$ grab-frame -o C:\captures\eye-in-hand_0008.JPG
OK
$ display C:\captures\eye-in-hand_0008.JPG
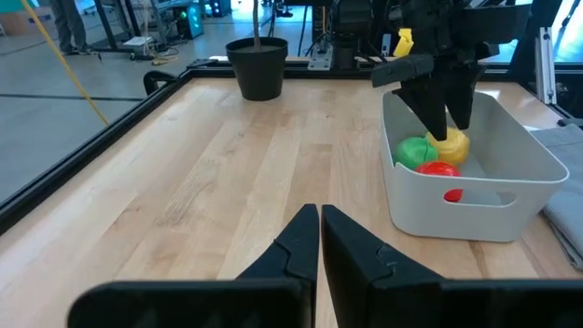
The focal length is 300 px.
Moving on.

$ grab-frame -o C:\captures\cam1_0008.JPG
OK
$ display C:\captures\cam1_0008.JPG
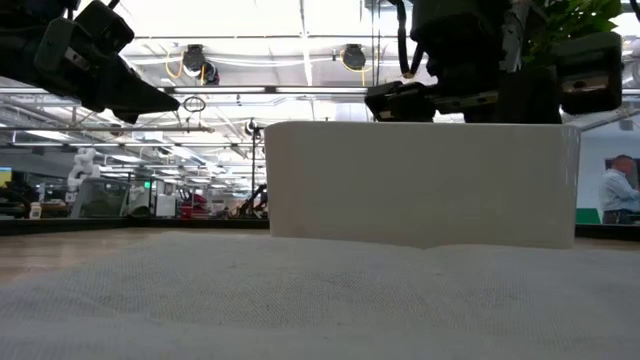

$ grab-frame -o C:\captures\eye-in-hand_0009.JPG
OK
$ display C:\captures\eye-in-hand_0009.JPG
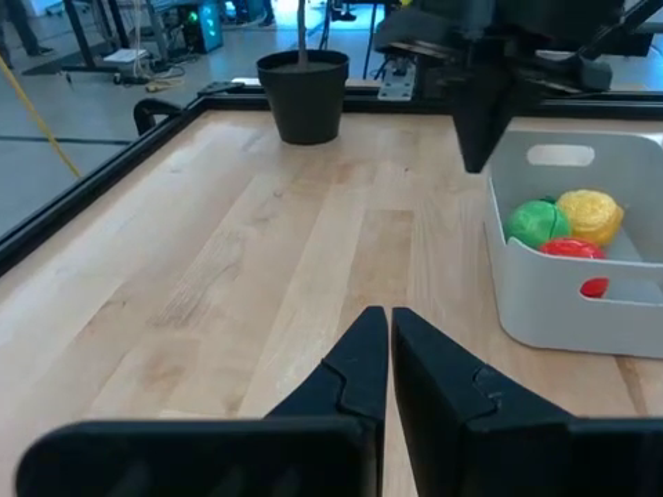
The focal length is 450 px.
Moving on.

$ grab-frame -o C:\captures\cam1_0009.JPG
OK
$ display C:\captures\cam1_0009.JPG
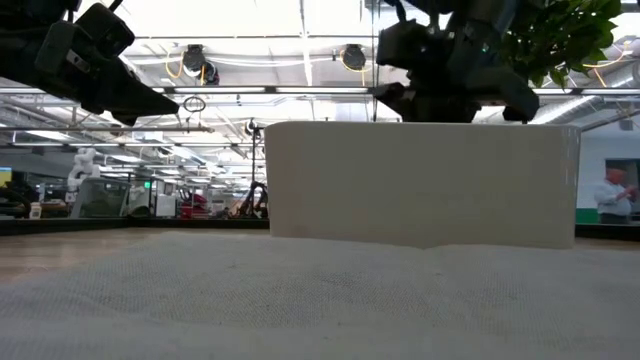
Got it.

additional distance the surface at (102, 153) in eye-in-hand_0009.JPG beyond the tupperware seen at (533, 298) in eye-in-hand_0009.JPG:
2.493 m
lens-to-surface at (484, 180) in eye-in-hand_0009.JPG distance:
0.494 m
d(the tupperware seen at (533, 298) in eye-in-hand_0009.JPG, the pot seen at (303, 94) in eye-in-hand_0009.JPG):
0.393 m
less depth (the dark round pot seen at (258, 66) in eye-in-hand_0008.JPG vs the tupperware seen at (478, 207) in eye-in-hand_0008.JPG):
The tupperware
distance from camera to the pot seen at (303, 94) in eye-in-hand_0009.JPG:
0.551 m
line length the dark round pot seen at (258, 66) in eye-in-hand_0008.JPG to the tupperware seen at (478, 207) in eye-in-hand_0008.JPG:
0.426 m
